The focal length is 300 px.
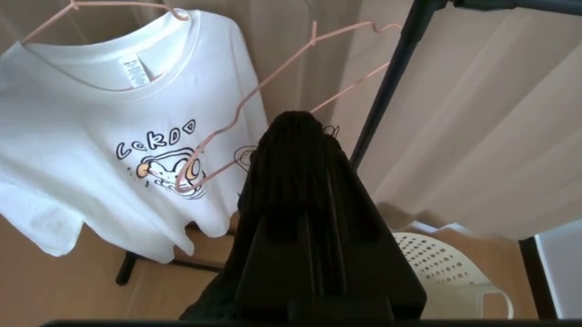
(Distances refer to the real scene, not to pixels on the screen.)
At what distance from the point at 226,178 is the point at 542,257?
136.7 cm

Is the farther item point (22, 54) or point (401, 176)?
point (401, 176)

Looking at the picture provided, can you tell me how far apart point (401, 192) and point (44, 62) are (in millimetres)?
1099

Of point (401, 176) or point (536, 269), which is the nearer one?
point (401, 176)

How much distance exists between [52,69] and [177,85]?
0.175m

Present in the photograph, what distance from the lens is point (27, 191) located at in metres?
0.462

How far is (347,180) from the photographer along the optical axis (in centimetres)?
9.8

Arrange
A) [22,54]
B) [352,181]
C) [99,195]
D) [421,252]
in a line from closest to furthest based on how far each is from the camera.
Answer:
[352,181]
[22,54]
[99,195]
[421,252]

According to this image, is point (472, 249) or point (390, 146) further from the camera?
point (472, 249)

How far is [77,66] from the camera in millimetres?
398

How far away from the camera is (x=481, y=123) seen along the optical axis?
75.5 centimetres

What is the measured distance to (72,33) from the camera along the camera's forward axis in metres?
0.669

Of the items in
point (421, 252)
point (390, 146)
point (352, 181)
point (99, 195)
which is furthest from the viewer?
point (421, 252)

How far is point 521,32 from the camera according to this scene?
55.0 cm

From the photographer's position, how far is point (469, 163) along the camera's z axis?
2.987ft

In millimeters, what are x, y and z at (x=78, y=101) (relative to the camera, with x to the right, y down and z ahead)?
(-299, -88, 425)

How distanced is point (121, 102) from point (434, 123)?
2.390ft

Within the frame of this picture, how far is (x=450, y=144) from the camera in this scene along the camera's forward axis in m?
0.854

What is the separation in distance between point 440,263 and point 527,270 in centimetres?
53.0

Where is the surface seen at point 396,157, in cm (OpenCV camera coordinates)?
(34.8, -1.7, 95.3)

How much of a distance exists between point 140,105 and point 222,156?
28.0 centimetres

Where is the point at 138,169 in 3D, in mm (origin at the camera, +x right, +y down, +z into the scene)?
(-319, 14, 637)

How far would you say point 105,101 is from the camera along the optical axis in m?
0.450
